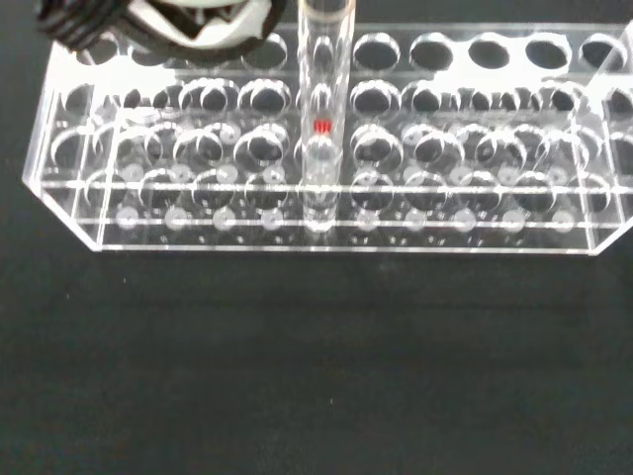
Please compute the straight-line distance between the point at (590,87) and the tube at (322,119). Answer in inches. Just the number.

5.8

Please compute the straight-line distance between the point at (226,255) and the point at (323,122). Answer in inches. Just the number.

4.3

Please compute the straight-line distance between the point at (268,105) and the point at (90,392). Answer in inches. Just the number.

6.3

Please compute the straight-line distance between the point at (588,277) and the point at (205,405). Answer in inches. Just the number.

7.6

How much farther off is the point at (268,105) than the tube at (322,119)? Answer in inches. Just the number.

3.4

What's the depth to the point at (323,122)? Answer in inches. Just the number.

8.6

